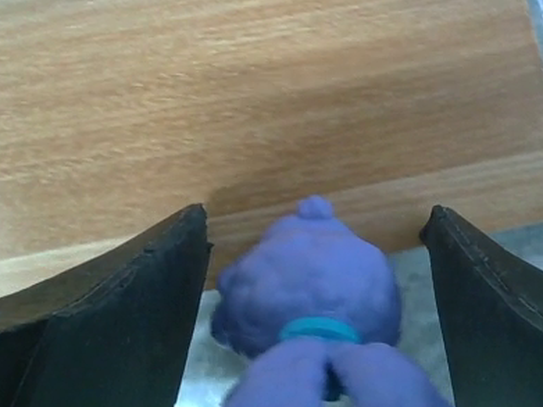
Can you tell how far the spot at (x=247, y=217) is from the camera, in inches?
Relative to the camera, the spot at (x=247, y=217) sits at a depth of 6.1 in.
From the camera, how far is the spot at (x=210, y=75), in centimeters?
The distance from the camera to the spot at (x=210, y=75) is 15.8 cm.
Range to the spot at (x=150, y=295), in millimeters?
The depth of the spot at (x=150, y=295) is 111 mm.
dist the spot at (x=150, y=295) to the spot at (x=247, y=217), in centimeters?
A string stretched from the spot at (x=150, y=295) to the spot at (x=247, y=217) would measure 4.9 cm.
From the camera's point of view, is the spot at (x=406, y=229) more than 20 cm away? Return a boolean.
False
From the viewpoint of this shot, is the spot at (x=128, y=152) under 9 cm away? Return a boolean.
False
